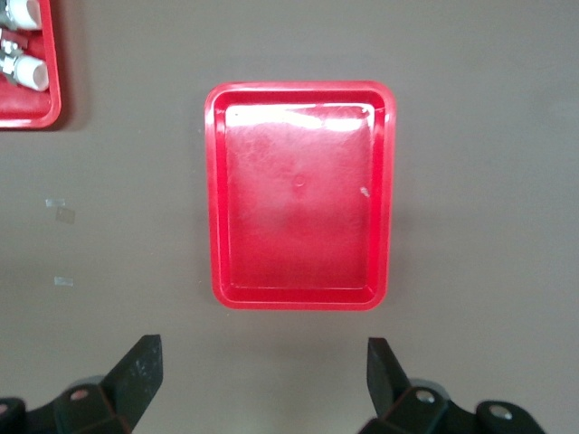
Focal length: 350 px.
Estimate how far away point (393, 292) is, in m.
0.555
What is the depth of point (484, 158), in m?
0.513
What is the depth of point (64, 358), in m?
0.602
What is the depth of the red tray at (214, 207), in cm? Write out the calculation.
Physical size ~ 33.1 cm
Edges: (300, 81), (300, 309)
Size in the image = 309 - 81 = 228 px
Depth = focal length * physical size / size in the image = 350 * 33.1 / 228 = 50.8 cm
